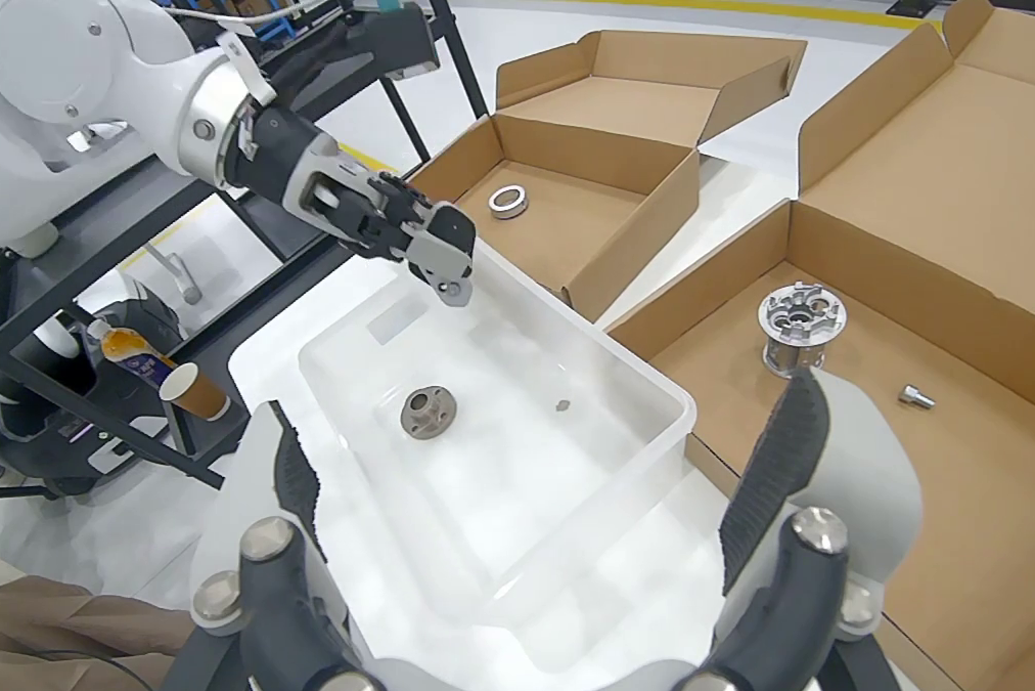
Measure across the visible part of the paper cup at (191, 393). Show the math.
Real size ~ 11.4 cm
Edges: (170, 373), (217, 419)
Size in the image = sqrt((217 - 170)**2 + (419 - 373)**2) = 66 px
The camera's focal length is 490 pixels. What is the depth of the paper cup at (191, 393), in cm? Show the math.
Distance = focal length * real size / size in the image = 490 * 11.4 / 66 = 84.6 cm
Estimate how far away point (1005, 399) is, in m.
0.33
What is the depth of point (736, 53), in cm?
59.6
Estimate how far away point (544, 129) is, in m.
0.61
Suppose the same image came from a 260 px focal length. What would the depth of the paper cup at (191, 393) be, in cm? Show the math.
Distance = focal length * real size / size in the image = 260 * 11.4 / 66 = 44.9 cm
